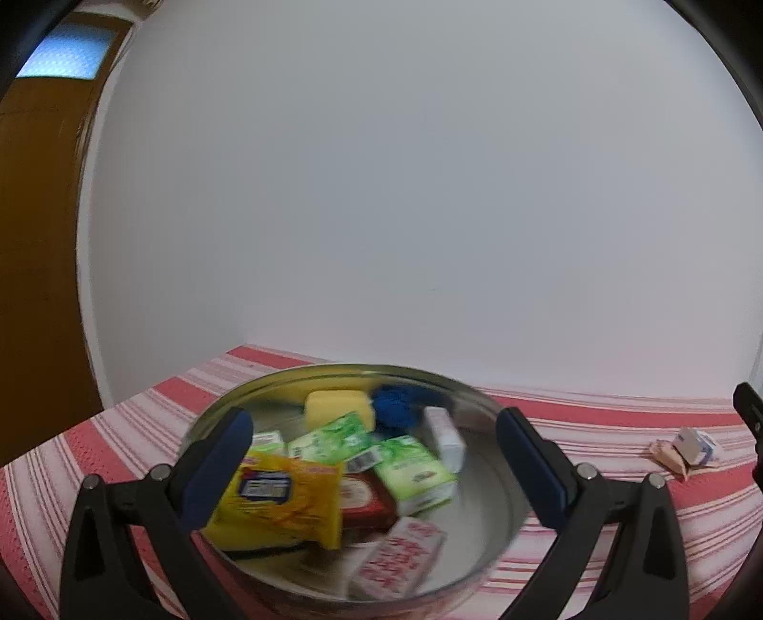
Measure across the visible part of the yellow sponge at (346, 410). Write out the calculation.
Real span ≈ 8.1 cm
Edges: (304, 410), (373, 410)
Span in the image = 373 − 304 = 69 px
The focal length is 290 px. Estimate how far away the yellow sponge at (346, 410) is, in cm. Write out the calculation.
Depth = focal length × real span / span in the image = 290 × 8.1 / 69 = 34.0 cm
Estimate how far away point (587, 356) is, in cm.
38.3
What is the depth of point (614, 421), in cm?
32.8
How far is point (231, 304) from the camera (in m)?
0.584
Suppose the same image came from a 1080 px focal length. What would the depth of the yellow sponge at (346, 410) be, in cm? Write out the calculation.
Depth = focal length × real span / span in the image = 1080 × 8.1 / 69 = 126.8 cm
